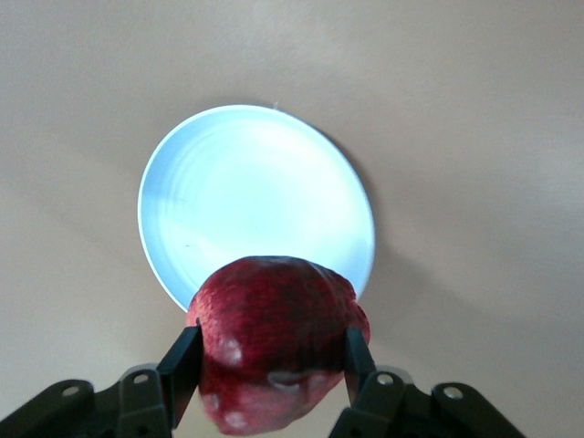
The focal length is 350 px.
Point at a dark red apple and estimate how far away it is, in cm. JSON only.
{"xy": [275, 315], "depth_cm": 14.2}
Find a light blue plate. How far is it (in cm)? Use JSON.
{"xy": [242, 182], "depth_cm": 28.6}
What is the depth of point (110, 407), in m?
0.106
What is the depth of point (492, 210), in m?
0.249
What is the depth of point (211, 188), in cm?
29.4
